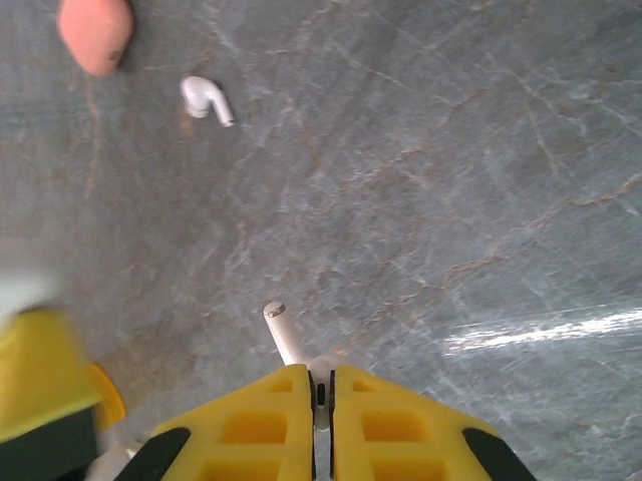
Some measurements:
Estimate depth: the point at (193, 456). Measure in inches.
I'd estimate 2.2 in.
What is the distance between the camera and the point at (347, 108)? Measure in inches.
Around 6.8 in.
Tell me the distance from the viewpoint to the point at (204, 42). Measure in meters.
0.208 m from the camera.
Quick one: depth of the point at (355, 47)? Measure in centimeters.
Roughly 16.0 cm.
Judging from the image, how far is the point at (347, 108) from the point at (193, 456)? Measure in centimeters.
14.9 cm
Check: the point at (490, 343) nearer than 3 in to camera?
no
